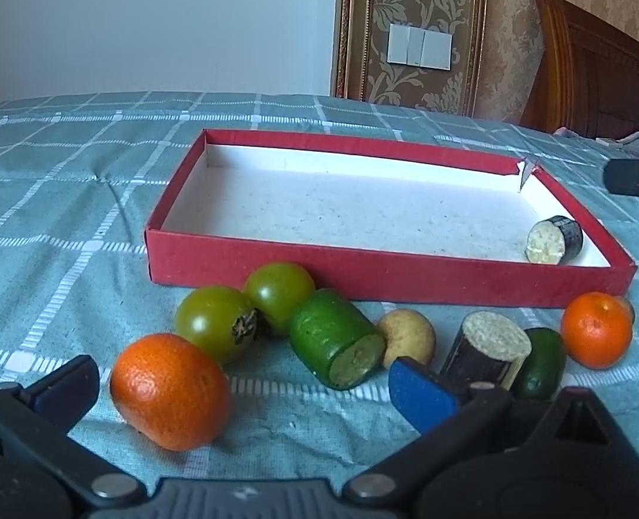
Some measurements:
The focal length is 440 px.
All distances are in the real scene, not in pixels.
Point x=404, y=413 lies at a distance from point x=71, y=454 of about 0.09 m.
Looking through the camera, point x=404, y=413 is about 0.13 m away.
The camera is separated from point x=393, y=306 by 0.24 m.
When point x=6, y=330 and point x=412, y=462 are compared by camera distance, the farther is point x=6, y=330.
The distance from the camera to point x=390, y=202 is 0.35 m.
